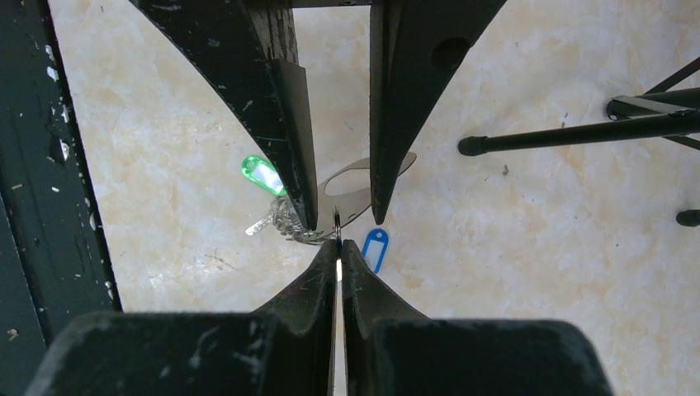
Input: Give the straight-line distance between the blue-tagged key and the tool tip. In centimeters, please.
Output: ~20.1 centimetres
